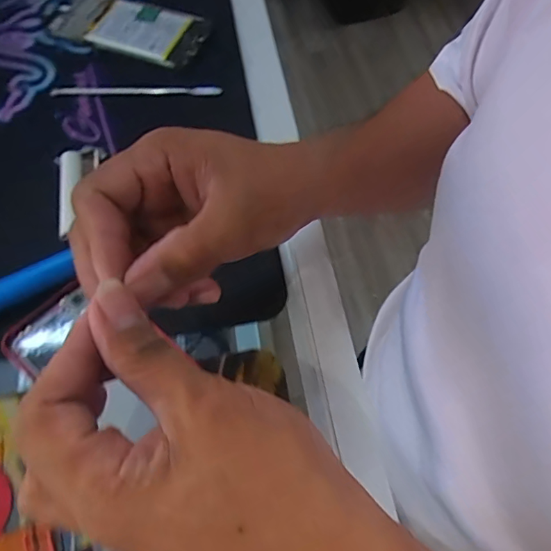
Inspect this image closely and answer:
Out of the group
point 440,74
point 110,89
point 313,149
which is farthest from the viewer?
point 110,89

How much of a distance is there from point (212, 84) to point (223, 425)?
34.7 cm

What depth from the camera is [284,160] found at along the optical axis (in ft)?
0.836

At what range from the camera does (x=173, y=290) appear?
0.689ft

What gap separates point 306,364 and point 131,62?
30.9 cm

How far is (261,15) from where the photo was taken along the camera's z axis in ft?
1.643

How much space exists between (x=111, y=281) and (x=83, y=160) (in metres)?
0.215

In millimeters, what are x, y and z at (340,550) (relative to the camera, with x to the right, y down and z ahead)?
(22, 95, 164)

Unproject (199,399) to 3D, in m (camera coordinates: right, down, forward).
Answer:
(-0.027, 0.044, 0.169)

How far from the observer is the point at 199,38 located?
0.444 metres

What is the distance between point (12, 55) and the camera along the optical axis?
0.426 meters

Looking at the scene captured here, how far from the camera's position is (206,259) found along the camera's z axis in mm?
204

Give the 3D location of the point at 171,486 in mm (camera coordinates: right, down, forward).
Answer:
(-34, 69, 157)

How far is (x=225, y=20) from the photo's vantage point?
460 mm

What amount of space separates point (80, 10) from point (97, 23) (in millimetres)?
25

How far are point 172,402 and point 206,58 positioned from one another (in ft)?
1.223

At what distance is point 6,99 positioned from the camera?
403mm

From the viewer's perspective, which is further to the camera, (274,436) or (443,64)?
(443,64)

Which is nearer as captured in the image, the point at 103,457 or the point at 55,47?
the point at 103,457

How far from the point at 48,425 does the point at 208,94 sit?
333 millimetres

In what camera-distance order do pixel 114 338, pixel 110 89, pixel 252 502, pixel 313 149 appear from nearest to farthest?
pixel 252 502, pixel 114 338, pixel 313 149, pixel 110 89

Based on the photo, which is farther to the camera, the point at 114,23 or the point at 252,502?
the point at 114,23

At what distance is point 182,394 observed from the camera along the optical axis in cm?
17.1
